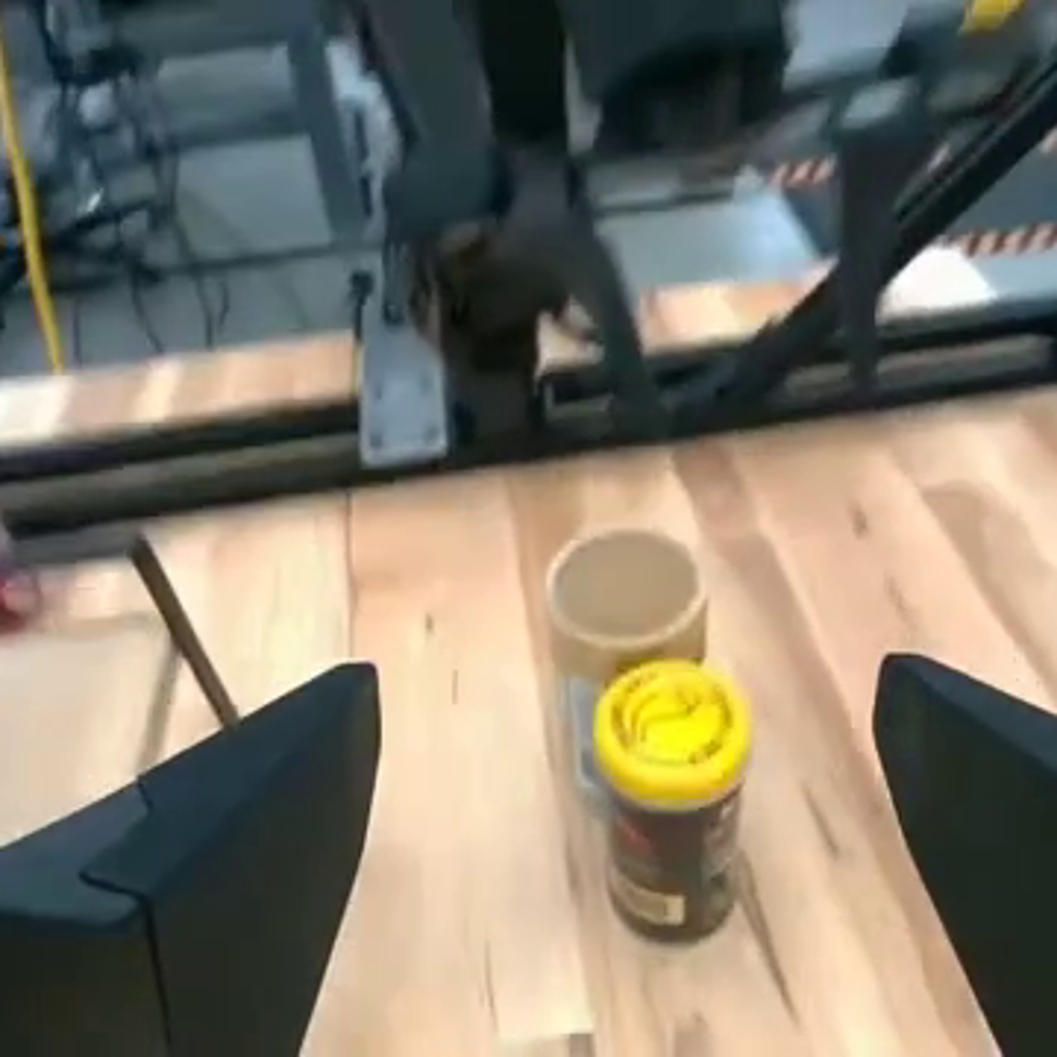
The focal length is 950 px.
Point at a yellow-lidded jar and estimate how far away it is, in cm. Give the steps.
Position in the image: (673, 735)
Edges: (609, 800), (738, 800)
Apparent size = 738 - 609 = 129 px
True size: about 4.0 cm
Depth = focal length * true size / apparent size = 950 * 4.0 / 129 = 29.5 cm
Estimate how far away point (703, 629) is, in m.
0.333
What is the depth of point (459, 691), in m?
0.446
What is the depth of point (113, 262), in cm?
248.1
